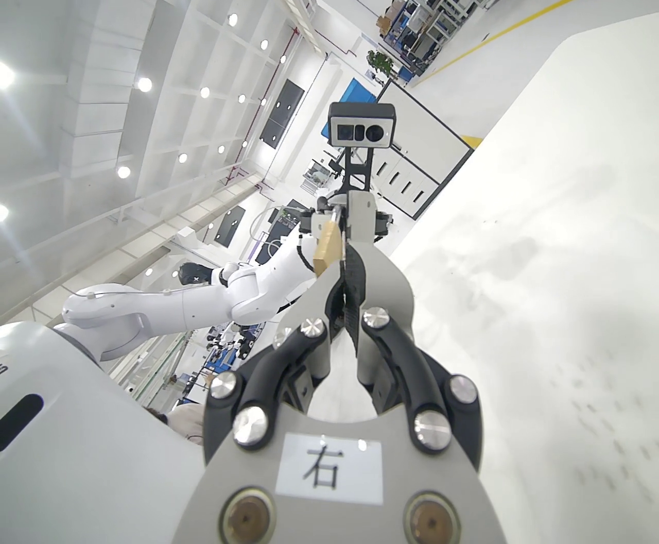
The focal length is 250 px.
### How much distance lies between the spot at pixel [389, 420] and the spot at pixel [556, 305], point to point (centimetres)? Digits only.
25.9

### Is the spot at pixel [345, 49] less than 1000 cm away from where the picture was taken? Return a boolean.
True

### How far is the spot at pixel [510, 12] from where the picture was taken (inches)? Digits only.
107.2

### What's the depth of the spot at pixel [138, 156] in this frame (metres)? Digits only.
3.785

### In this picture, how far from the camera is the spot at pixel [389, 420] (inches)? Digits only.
2.6

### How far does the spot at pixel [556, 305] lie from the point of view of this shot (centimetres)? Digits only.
22.7

